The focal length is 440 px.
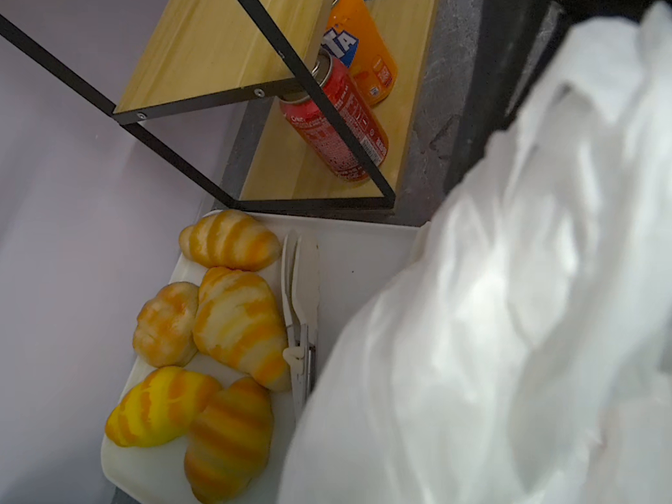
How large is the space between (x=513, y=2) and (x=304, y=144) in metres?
0.404

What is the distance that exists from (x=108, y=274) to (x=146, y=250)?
49mm

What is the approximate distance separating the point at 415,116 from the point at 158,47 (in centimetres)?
25.0

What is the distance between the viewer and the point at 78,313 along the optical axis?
46.4 centimetres

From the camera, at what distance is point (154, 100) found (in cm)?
35.1

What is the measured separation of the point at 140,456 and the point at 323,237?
26.1cm

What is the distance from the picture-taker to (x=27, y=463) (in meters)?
0.431

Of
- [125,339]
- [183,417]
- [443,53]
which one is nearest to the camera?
[183,417]

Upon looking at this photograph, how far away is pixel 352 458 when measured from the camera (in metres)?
0.064

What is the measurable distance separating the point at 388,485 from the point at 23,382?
471mm

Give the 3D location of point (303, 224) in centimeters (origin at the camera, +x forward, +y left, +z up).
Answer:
(44.9, 3.1, 2.8)

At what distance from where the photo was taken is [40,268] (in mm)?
436

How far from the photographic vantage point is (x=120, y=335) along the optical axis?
50.0cm

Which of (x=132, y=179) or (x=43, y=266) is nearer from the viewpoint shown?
(x=43, y=266)

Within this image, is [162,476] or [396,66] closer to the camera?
[162,476]

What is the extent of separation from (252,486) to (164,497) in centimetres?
9.3

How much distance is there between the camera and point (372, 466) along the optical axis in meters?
0.063

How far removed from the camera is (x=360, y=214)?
432 millimetres

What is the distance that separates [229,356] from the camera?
403mm

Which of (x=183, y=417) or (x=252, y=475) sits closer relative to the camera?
(x=252, y=475)

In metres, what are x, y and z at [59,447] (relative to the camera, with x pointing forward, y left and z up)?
(0.452, 0.264, -0.172)

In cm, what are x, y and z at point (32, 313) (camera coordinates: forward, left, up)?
(43.0, 28.2, -5.1)

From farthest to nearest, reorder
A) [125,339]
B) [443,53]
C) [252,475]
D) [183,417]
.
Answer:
[125,339] > [443,53] > [183,417] > [252,475]
